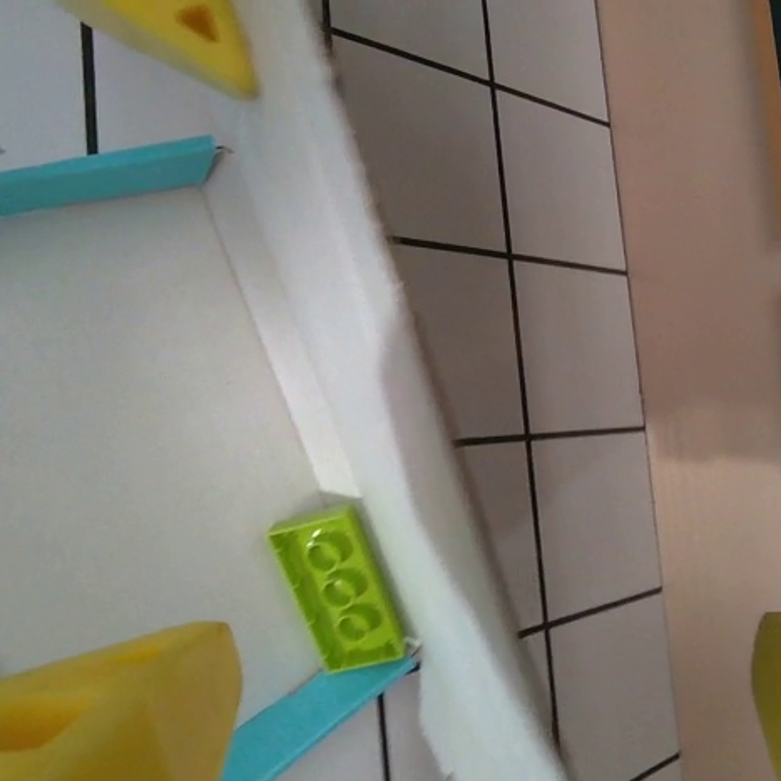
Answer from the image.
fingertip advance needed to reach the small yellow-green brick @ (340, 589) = 12.8 centimeters.
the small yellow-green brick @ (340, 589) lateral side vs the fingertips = Left.
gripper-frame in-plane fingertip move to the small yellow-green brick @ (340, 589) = Left 5.6 centimeters, down 10.4 centimeters.
